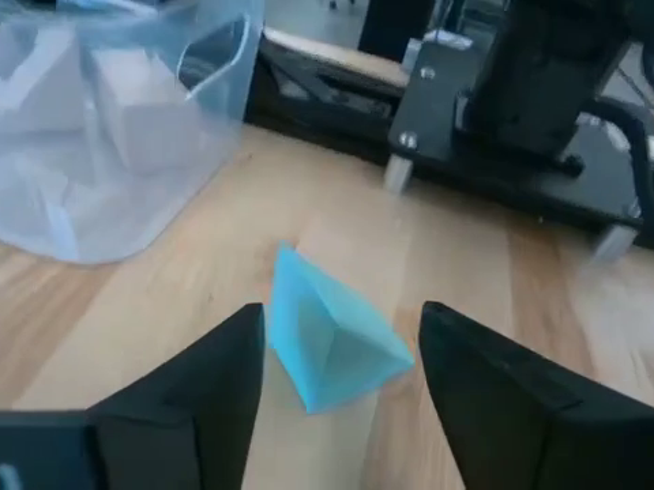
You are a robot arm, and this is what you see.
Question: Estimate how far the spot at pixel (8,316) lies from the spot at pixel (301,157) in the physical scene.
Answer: 15.1 cm

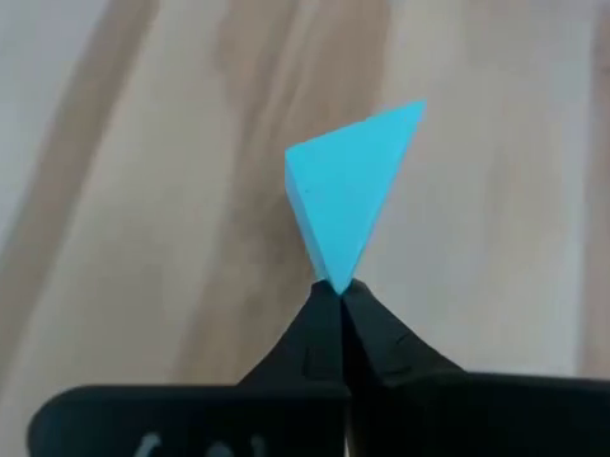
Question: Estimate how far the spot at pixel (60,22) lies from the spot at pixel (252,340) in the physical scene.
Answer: 11.3 cm

